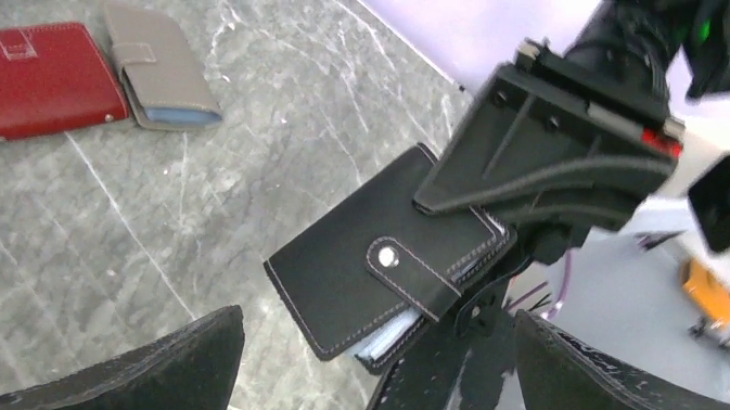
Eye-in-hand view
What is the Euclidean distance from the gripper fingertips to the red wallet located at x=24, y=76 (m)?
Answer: About 0.354 m.
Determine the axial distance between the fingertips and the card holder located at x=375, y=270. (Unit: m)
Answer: About 0.053 m.
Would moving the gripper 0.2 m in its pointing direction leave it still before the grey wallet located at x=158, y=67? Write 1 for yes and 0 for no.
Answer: 1
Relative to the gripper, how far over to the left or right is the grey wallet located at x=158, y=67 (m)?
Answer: 0.193 m to the left.
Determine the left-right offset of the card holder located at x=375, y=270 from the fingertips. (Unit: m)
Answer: 0.004 m to the left.
